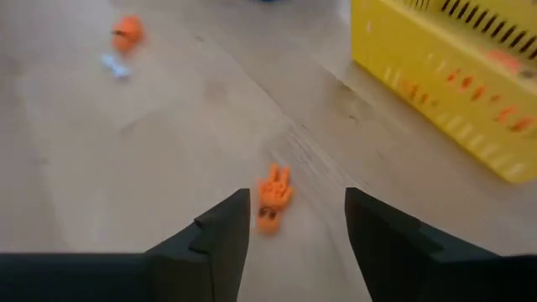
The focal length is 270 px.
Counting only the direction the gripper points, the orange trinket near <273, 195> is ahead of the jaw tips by 2.5 centimeters.
